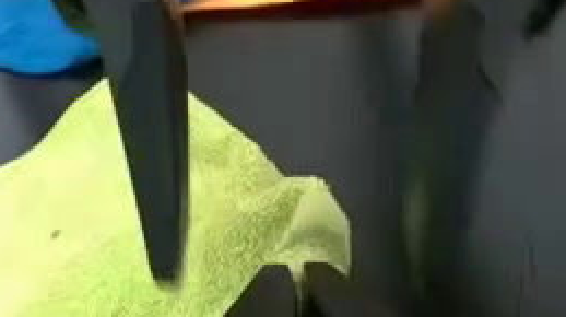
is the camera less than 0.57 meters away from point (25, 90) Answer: Yes.
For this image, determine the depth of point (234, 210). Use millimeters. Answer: 270 millimeters.
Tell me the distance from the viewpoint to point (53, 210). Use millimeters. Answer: 307 millimeters.
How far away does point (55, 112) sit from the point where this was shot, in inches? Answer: 14.4 inches.
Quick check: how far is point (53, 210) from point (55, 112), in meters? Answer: 0.077 meters.
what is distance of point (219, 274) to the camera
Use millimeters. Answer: 253 millimeters.
